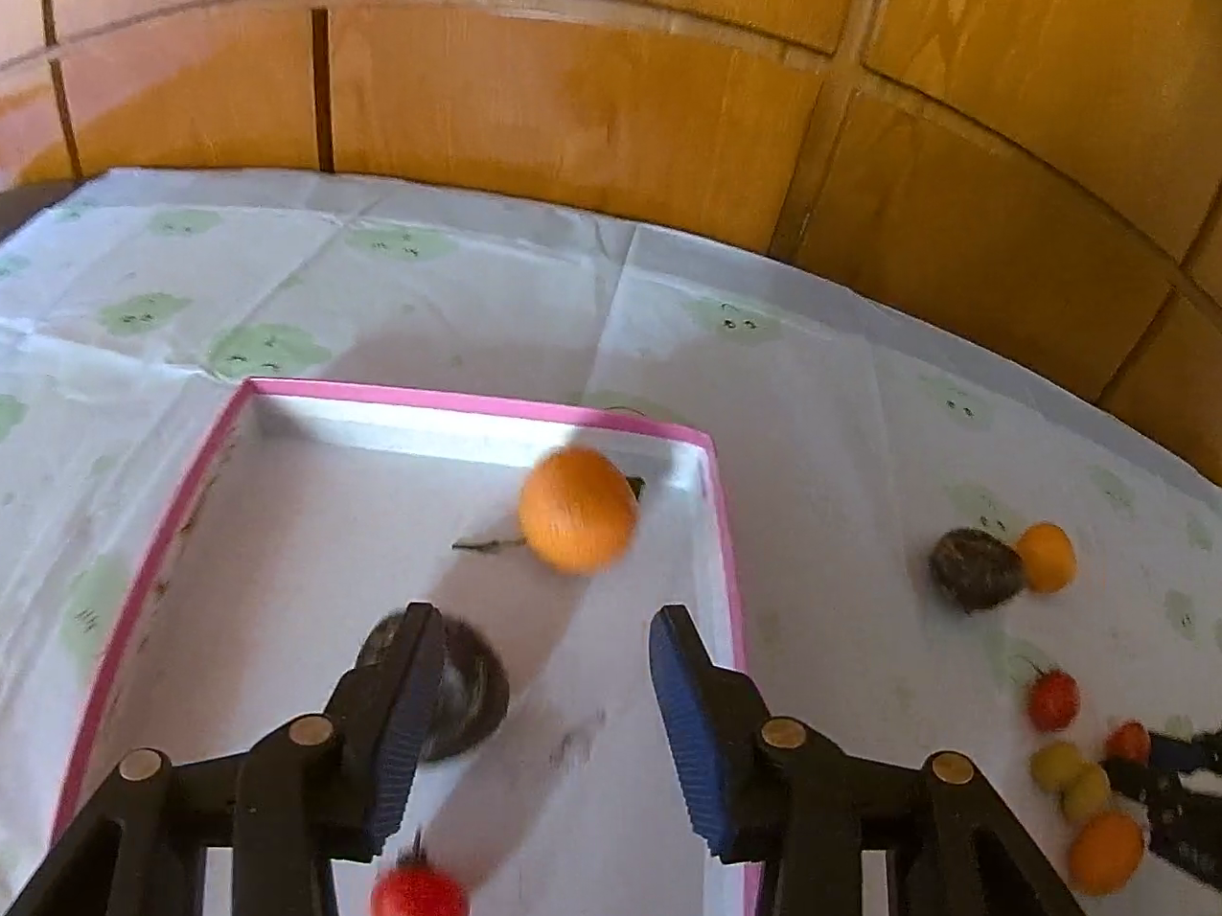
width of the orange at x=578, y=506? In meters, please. approximately 0.039 m
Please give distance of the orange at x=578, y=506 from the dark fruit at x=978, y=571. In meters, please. approximately 0.180 m
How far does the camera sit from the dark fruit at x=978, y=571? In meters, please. approximately 0.201 m
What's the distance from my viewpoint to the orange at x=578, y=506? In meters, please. approximately 0.187 m
